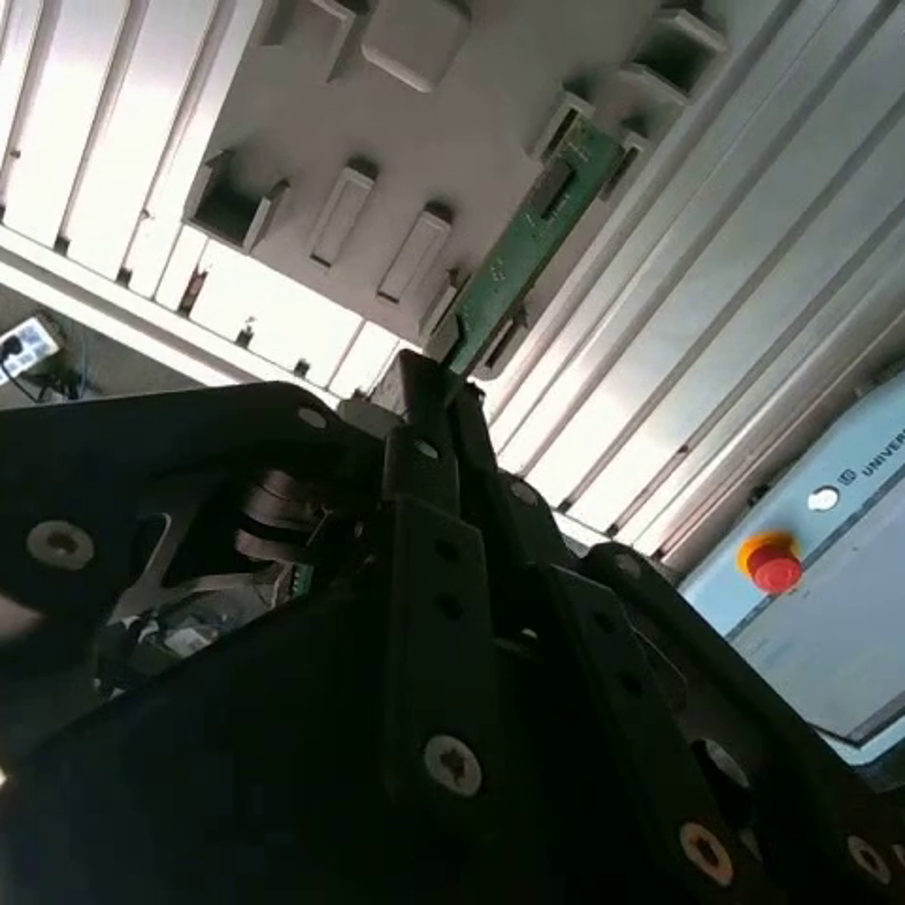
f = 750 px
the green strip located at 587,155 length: 6 cm
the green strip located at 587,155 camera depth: 15 cm
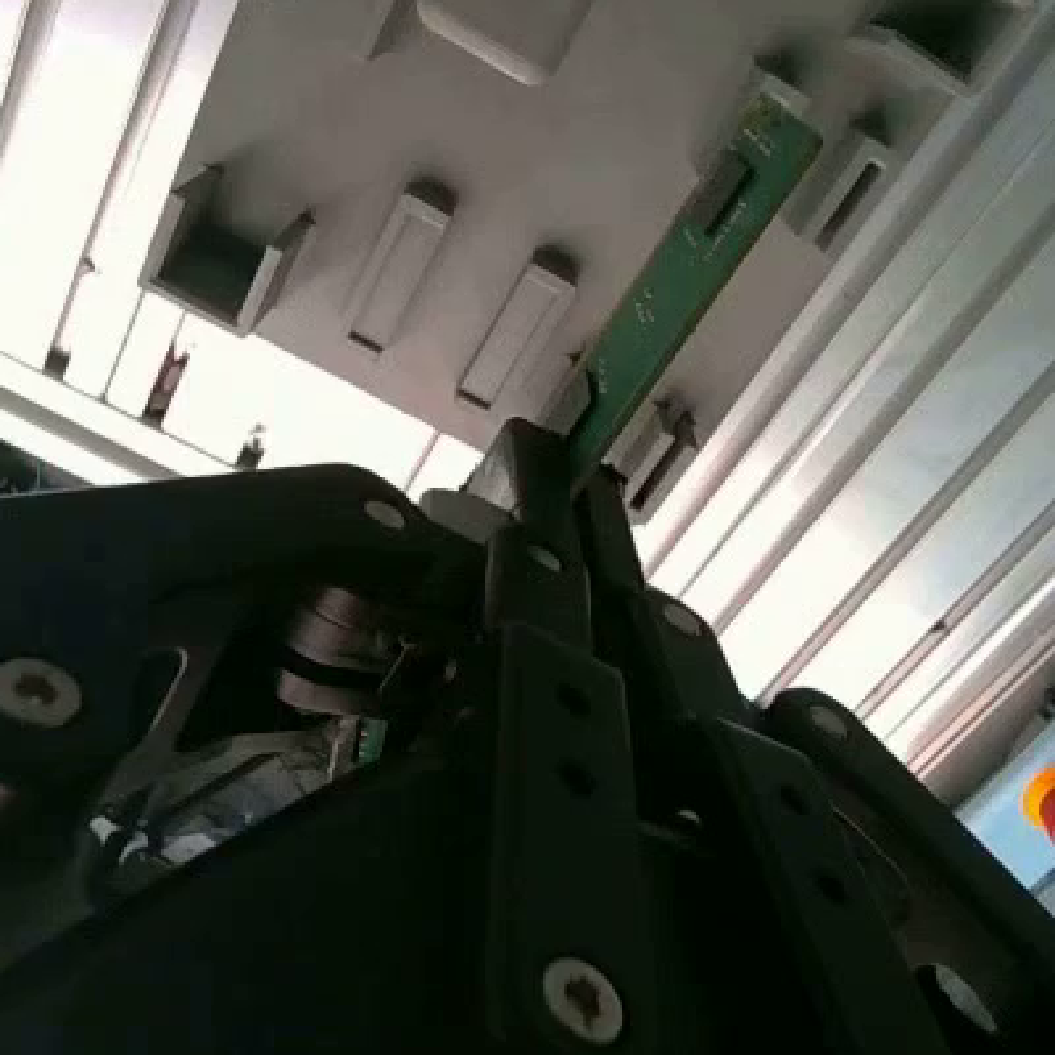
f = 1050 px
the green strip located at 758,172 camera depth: 15 cm
